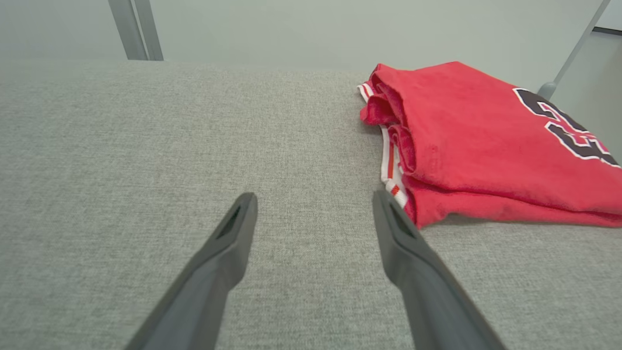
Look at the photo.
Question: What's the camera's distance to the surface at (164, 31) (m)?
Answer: about 0.584 meters

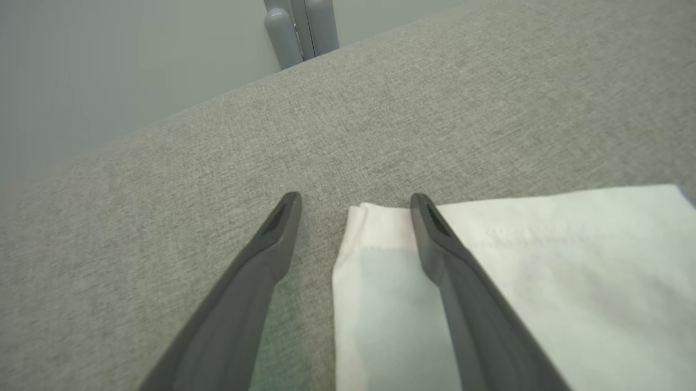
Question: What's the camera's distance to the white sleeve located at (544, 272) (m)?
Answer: about 0.091 meters

